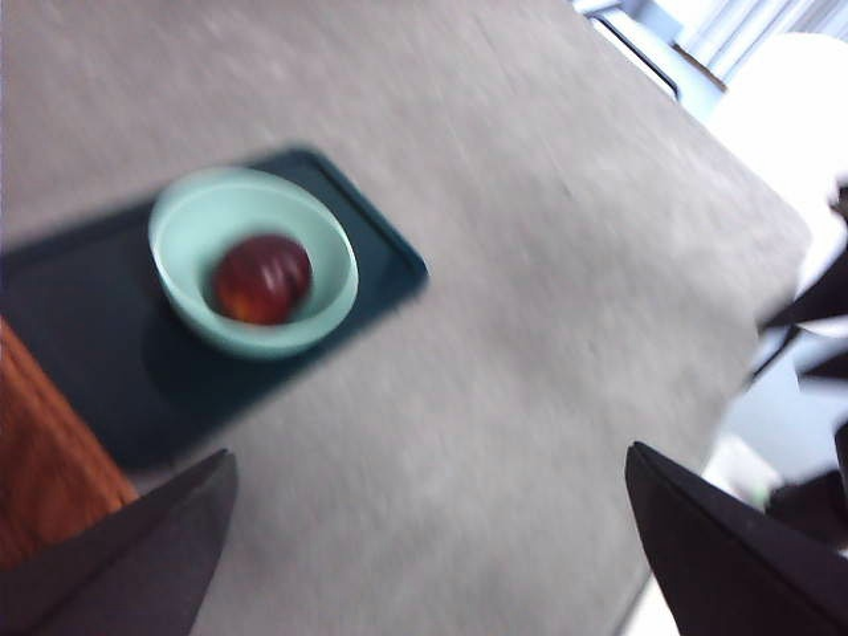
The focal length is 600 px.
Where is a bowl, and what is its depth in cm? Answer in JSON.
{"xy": [186, 213], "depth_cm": 37.4}
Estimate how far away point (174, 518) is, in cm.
9.7
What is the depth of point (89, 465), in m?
0.267
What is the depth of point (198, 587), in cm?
10.7
